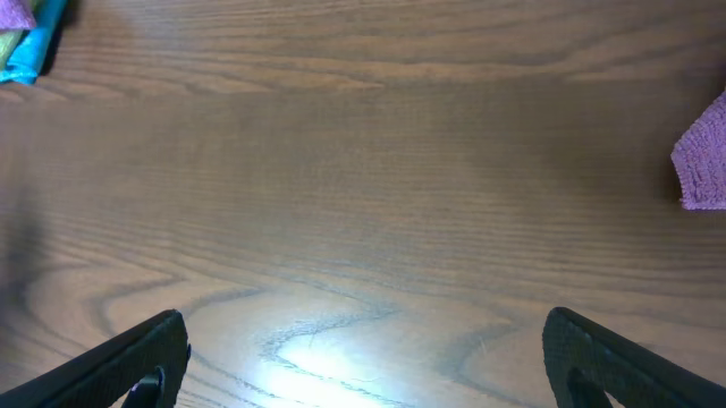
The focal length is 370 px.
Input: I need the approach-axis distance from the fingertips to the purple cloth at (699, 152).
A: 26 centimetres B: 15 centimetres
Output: B: 15 centimetres
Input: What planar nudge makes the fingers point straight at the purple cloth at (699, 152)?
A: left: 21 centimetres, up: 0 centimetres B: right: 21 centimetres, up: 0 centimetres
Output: B: right: 21 centimetres, up: 0 centimetres
